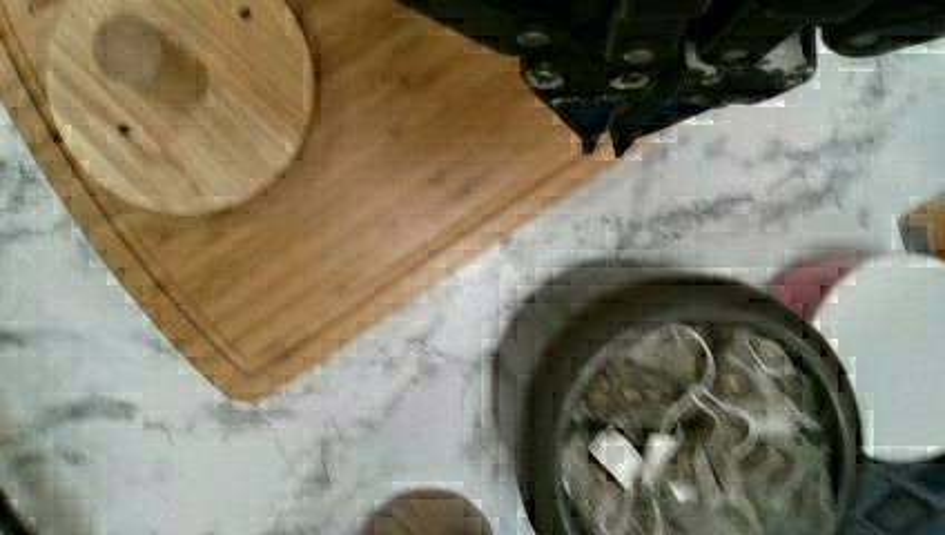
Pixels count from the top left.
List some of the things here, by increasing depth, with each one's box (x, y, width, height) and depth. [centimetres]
1. dark cooking pot: [515, 274, 345, 261]; 30.3 cm
2. round wooden lid: [47, 0, 267, 214]; 36.7 cm
3. red round object: [769, 254, 98, 67]; 40.3 cm
4. wooden cutting board: [0, 0, 608, 399]; 41.0 cm

